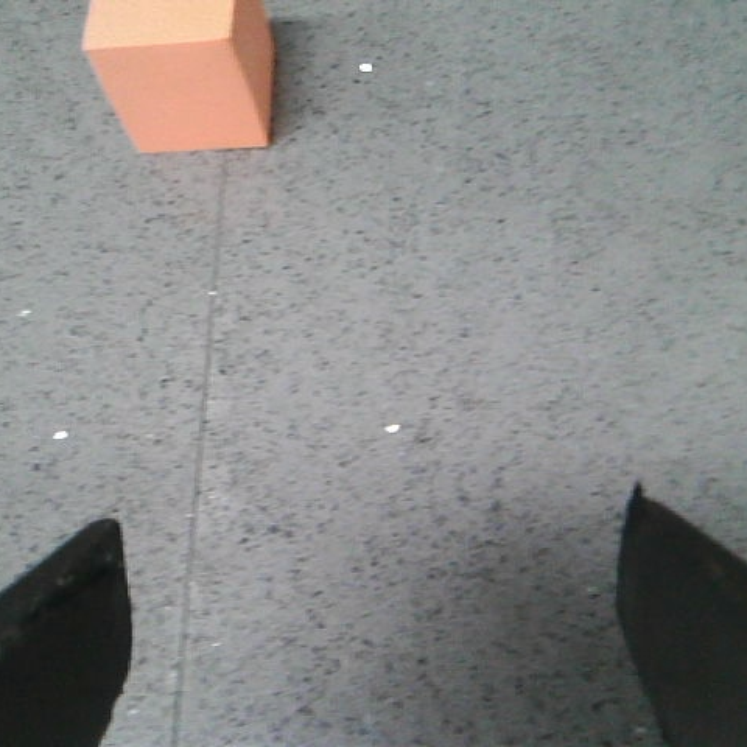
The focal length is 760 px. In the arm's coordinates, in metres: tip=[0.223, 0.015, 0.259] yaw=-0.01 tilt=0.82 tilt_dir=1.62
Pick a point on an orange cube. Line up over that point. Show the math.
Orange cube: at (182, 66)
Going straight down, the gripper lands at: (411, 657)
Offset right in the image ≈ -0.079 m
Offset up in the image ≈ 0.214 m
Image right, in the arm's axes = (cos(yaw), sin(yaw)) = (cos(-0.01), sin(-0.01)) = (1.000, -0.010)
Image up, in the arm's axes = (-sin(yaw), cos(yaw)) = (0.010, 1.000)
Move = offset right × image right + offset up × image up = -0.079 × (1.000, -0.010) + 0.214 × (0.010, 1.000) = (-0.077, 0.215) m
New position = tip + move = (0.223, 0.015) + (-0.077, 0.215) = (0.146, 0.230) m
Length of the move = √((-0.077)² + 0.215²) = 0.228 m
Lined up before the move (within 0.02 m)? 0.228 ≥ 0.02, so no
